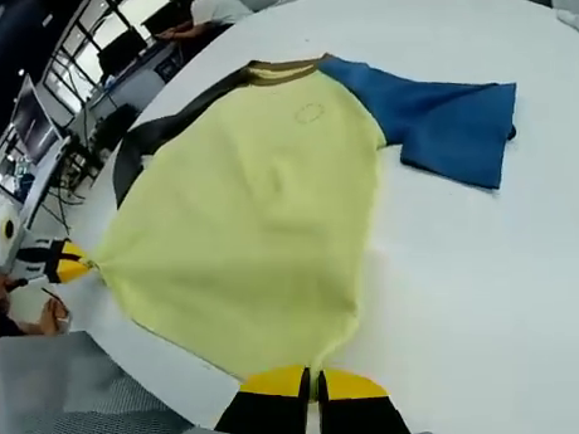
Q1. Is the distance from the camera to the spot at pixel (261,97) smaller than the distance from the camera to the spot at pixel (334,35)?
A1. yes

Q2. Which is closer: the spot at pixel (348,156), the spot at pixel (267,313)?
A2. the spot at pixel (267,313)

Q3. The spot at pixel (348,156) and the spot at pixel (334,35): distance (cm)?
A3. 35.3 centimetres

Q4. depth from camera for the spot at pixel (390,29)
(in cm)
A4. 36.9 centimetres

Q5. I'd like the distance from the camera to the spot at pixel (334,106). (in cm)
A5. 27.4 centimetres

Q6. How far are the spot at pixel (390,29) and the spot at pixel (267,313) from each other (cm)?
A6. 49.7 centimetres

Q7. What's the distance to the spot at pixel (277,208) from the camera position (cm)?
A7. 22.5 centimetres

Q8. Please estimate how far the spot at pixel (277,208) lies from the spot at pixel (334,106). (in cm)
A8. 13.9 centimetres

